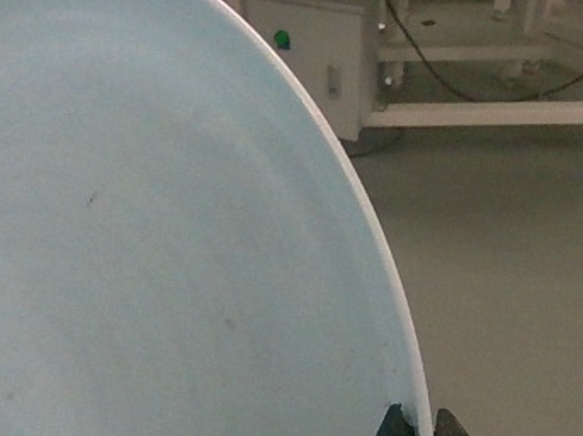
What depth would a depth sensor at the camera report for pixel [390, 341] (mm)? Answer: 86 mm
60 mm — is pixel [24, 70] closer than that to the camera? Yes or no? Answer: no
In this picture, how far from the camera is pixel [264, 209] (mm)? Answer: 114 mm
Please tell me the depth of pixel [364, 111] as seen from the camera. Measure in mm. Answer: 1581 mm
Can you estimate how far pixel [390, 341] is from pixel [39, 399] (mm)? Answer: 83 mm
How far does pixel [345, 309] lie from the point of view of this shot (mm)? Answer: 97 mm
Please compute the straight-line distance between pixel [264, 209] and pixel [345, 309]. Measure in mm. Answer: 25 mm
How far is pixel [170, 258] from where the picture was taken (mm)? Answer: 125 mm
